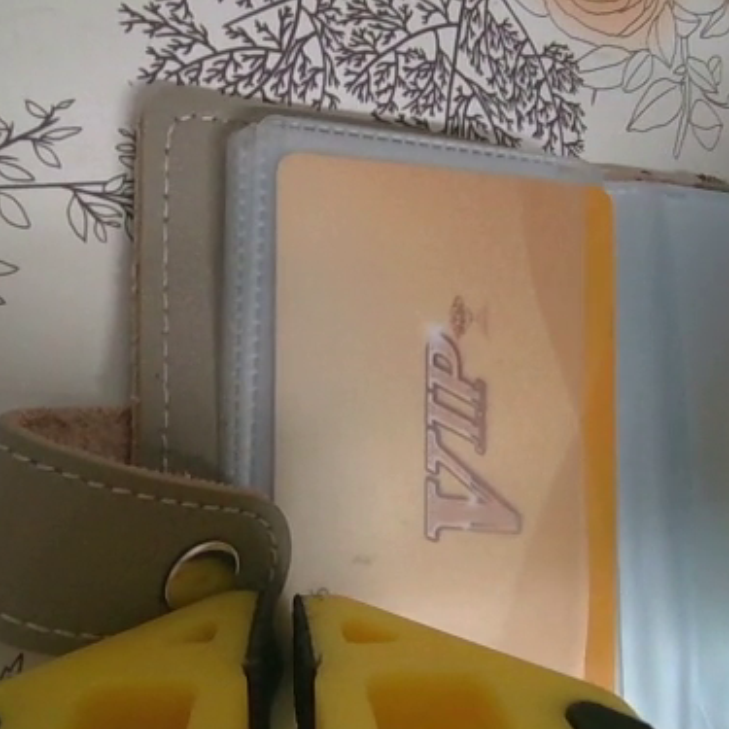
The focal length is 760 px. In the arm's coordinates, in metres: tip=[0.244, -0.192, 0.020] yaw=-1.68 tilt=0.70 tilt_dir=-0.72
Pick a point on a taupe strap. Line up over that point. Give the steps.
Taupe strap: at (107, 535)
Where the gripper would land: (257, 614)
Gap right in the picture ≈ -0.023 m
Gap up in the picture ≈ 0.014 m
Picture right, in the arm's axes = (cos(yaw), sin(yaw)) = (cos(-1.68), sin(-1.68)) = (-0.109, -0.994)
Picture up, in the arm's axes = (-sin(yaw), cos(yaw)) = (0.994, -0.109)
Move = gap right × picture right + gap up × picture up = -0.023 × (-0.109, -0.994) + 0.014 × (0.994, -0.109) = (0.016, 0.021) m
Goal = tip + move = (0.244, -0.192) + (0.016, 0.021) = (0.260, -0.171) m
Length of the move = √(0.016² + 0.021²) = 0.026 m
Already lined up (within 0.02 m)? 0.026 ≥ 0.02, so no
